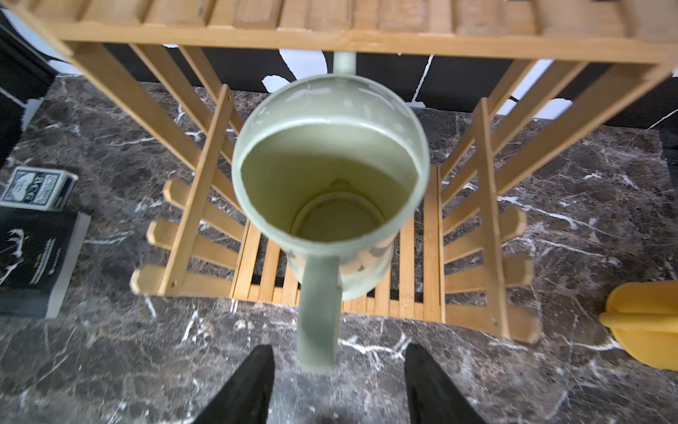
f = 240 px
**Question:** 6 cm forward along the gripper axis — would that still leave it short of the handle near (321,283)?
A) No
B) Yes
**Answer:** A

